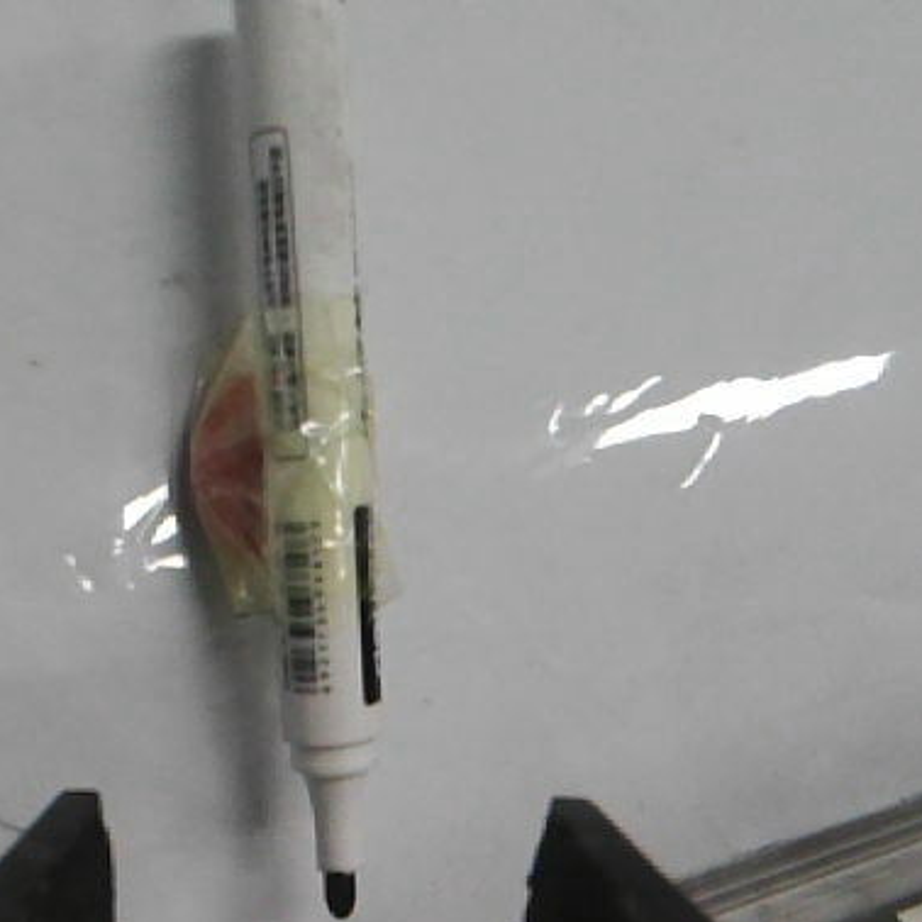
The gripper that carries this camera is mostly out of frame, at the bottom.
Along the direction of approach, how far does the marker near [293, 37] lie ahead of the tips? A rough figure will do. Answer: 4 in
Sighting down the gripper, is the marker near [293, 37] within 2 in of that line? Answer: no
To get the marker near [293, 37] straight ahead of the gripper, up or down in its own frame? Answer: up
